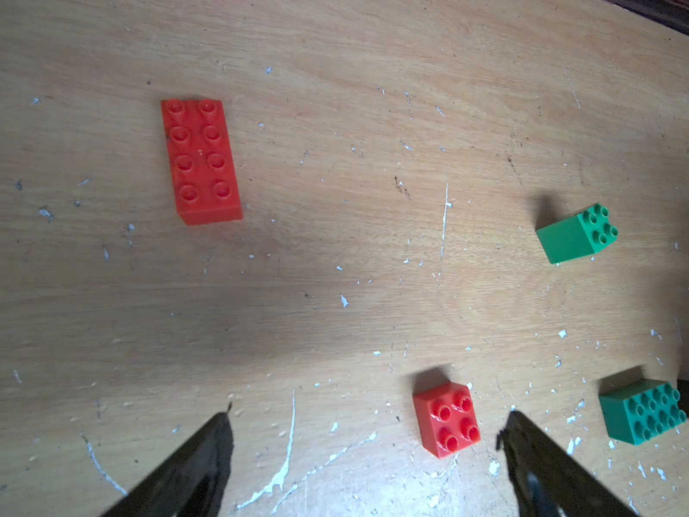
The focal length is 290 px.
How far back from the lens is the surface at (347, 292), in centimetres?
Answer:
About 19.5 cm.
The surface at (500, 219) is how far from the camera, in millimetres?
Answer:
About 243 mm.
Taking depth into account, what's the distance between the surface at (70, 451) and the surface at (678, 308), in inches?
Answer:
About 19.9 in.
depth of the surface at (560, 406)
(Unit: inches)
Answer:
About 8.7 in.
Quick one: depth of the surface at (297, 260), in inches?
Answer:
About 7.5 in.
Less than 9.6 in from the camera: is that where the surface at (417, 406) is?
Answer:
Yes.
